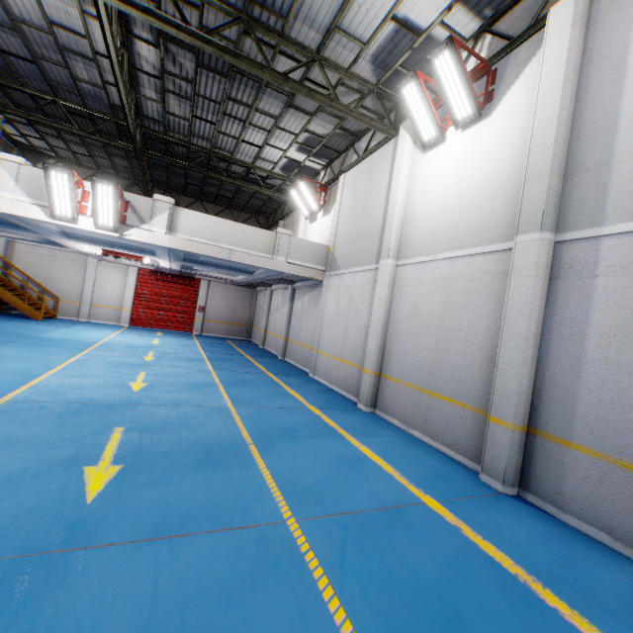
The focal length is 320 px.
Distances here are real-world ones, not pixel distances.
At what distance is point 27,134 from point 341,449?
21.4m

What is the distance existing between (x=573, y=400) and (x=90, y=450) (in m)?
6.71

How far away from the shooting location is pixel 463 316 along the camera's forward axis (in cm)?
634

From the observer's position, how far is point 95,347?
1149 centimetres

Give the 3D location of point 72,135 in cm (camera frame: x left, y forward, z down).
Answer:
(1163, 1509, -861)

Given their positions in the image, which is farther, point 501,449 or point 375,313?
point 375,313

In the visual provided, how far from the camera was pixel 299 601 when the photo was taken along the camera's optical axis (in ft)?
8.18

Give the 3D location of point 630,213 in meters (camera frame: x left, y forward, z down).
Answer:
(-4.15, 4.18, -1.36)

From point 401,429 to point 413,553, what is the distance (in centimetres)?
422

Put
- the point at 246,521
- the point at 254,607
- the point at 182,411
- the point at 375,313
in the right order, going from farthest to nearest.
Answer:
the point at 375,313 > the point at 182,411 > the point at 246,521 > the point at 254,607

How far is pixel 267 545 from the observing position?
10.00 ft

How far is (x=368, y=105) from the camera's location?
10.0 m

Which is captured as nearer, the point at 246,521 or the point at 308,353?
the point at 246,521

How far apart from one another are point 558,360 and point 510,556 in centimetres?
275

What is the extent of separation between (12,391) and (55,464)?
340 cm

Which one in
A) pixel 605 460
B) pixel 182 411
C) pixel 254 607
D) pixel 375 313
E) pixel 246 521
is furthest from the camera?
pixel 375 313

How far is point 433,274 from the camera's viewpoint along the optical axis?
7.23 meters

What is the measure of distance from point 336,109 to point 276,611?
1013 cm

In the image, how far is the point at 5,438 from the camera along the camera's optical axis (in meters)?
4.25

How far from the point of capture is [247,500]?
371cm

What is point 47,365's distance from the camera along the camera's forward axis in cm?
816

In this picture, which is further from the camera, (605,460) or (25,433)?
(25,433)

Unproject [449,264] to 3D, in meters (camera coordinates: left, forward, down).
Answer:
(-2.88, 6.86, -1.12)
